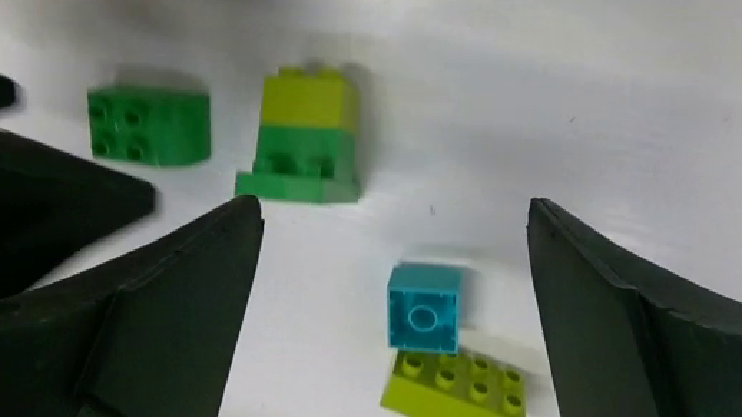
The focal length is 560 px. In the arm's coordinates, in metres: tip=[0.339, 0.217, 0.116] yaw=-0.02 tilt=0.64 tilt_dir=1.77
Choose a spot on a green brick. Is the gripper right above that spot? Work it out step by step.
Green brick: pixel (463, 393)
Going straight down, the gripper lands at: (438, 126)
Gap right in the image ≈ 0.015 m
Gap up in the image ≈ -0.117 m
Image right, in the arm's axes = (cos(yaw), sin(yaw)) = (cos(-0.02), sin(-0.02)) = (1.000, -0.020)
Image up, in the arm's axes = (-sin(yaw), cos(yaw)) = (0.020, 1.000)
Move = gap right × image right + gap up × image up = 0.015 × (1.000, -0.020) + (-0.117) × (0.020, 1.000) = (0.013, -0.117) m
New position = tip + move = (0.339, 0.217) + (0.013, -0.117) = (0.352, 0.100) m
Length of the move = √(0.013² + (-0.117)²) = 0.118 m
Lined up (within 0.02 m)? 0.118 ≥ 0.02, so no
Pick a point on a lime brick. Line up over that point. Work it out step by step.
Lime brick: pixel (301, 99)
Going straight down, the gripper lands at: (438, 126)
Gap right in the image ≈ -0.049 m
Gap up in the image ≈ 0.016 m
Image right, in the arm's axes = (cos(yaw), sin(yaw)) = (cos(-0.02), sin(-0.02)) = (1.000, -0.020)
Image up, in the arm's axes = (-sin(yaw), cos(yaw)) = (0.020, 1.000)
Move = gap right × image right + gap up × image up = -0.049 × (1.000, -0.020) + 0.016 × (0.020, 1.000) = (-0.049, 0.017) m
New position = tip + move = (0.339, 0.217) + (-0.049, 0.017) = (0.290, 0.234) m
Length of the move = √((-0.049)² + 0.017²) = 0.052 m
Lined up to begin with (within 0.02 m)? 0.052 ≥ 0.02, so no
